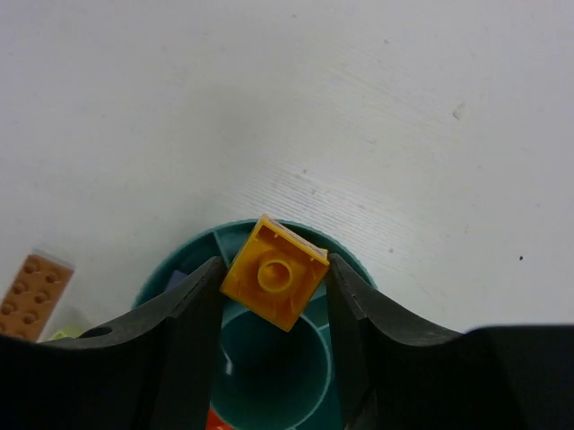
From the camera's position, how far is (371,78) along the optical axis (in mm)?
317

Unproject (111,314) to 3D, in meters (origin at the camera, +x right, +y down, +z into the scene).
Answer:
(-0.136, 0.075, 0.270)

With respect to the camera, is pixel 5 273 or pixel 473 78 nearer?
pixel 5 273

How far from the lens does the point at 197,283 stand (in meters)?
0.11

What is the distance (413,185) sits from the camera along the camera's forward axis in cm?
31.6

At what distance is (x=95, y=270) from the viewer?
0.27 metres

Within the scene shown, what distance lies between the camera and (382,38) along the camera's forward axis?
1.057 feet

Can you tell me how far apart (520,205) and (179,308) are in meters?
0.35

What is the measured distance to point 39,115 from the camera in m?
0.27

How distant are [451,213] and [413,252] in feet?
0.17

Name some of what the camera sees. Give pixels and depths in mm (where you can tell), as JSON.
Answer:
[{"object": "yellow lego", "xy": [274, 272], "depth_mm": 142}, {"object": "teal bowl", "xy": [193, 246]}]

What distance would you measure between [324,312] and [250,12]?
0.852 ft

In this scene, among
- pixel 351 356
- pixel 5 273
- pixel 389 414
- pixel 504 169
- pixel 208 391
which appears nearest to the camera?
pixel 389 414

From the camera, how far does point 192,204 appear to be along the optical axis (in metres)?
0.28

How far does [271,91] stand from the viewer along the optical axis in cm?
30.2

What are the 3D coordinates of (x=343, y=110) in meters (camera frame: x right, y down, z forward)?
(0.048, -0.094, 0.311)

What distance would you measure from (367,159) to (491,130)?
12.8cm
